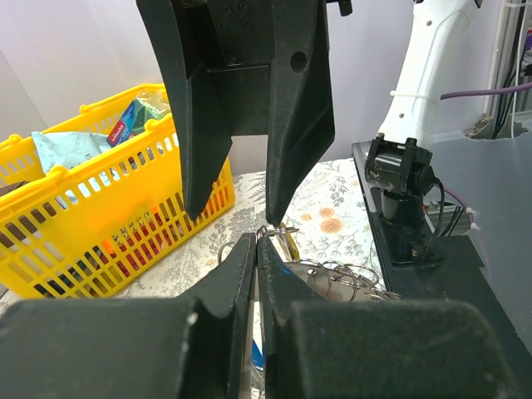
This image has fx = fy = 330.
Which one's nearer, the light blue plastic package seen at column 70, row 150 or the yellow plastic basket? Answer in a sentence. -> The nearer to the camera, of the light blue plastic package seen at column 70, row 150 and the yellow plastic basket, is the yellow plastic basket.
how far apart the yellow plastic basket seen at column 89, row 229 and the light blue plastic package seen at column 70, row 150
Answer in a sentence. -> Going straight from the yellow plastic basket seen at column 89, row 229 to the light blue plastic package seen at column 70, row 150 covers 25.7 centimetres.
